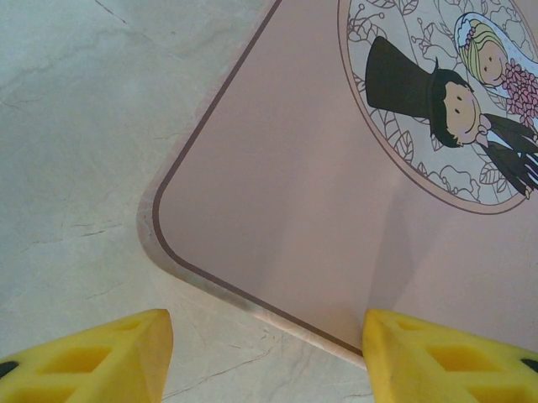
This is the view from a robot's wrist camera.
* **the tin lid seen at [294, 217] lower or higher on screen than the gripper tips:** higher
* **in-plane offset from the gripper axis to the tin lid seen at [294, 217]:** 9 millimeters to the right / 22 millimeters up
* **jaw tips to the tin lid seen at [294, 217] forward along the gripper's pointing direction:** 24 millimeters
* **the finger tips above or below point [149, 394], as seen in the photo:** above
